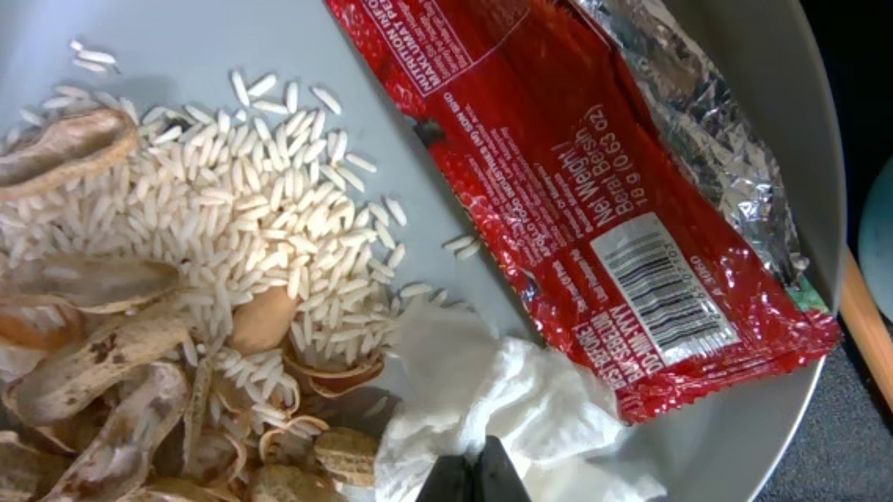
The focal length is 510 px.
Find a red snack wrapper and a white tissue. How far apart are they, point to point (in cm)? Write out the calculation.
Red snack wrapper: pixel (653, 297), depth ≈ 10.7 cm
White tissue: pixel (502, 389), depth ≈ 10.5 cm
Difference across the image ≈ 3.7 cm
Depth difference = 10.7 - 10.5 = 0.2 cm
Total distance = √(difference across the image² + depth difference²) = √(3.7² + 0.2²) = 3.7 cm
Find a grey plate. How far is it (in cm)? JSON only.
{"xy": [713, 446], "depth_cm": 12.1}
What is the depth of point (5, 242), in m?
0.101
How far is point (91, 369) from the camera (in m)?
0.096
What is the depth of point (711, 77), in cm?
9.1
